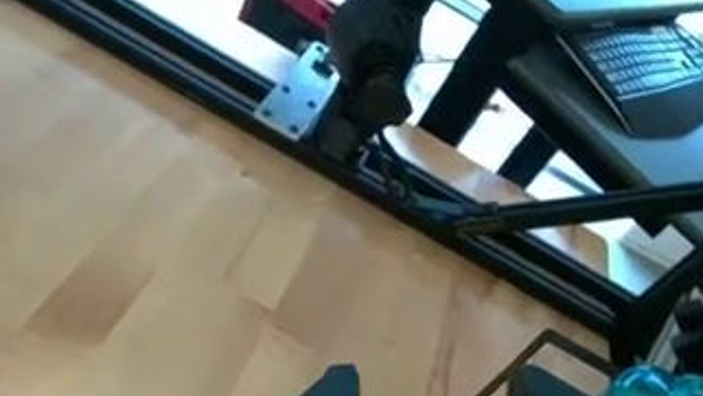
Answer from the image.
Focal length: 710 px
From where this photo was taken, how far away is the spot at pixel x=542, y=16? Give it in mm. 929 mm
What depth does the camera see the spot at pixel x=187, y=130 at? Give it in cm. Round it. 67 cm
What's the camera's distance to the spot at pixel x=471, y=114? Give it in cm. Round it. 105 cm
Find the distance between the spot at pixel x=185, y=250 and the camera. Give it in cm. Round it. 56 cm
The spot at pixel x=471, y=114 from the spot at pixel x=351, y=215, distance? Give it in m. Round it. 0.43 m
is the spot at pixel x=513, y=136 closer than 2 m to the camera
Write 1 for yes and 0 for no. 1
